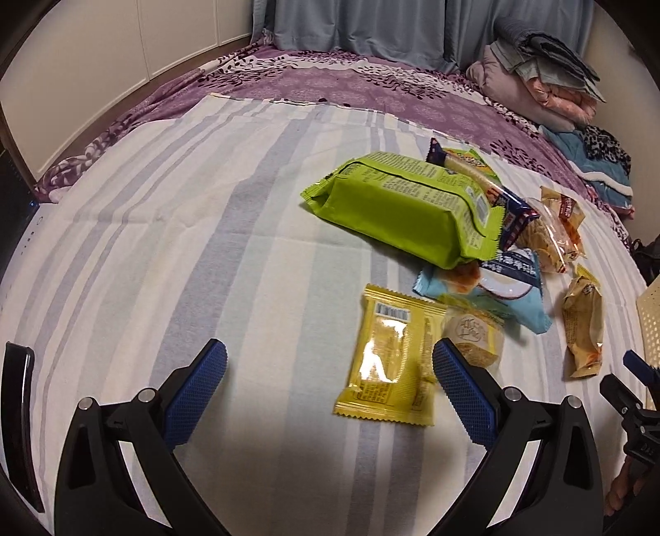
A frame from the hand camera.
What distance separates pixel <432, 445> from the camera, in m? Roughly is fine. Close to 0.11 m.
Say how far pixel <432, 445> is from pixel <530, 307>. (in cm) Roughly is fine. Around 11 cm.
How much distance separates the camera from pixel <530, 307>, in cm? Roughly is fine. Depth: 14 cm.
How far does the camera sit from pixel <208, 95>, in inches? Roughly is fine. Roughly 19 in.
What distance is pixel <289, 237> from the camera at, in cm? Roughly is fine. Roughly 19 cm.
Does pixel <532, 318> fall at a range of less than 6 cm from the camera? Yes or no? No.
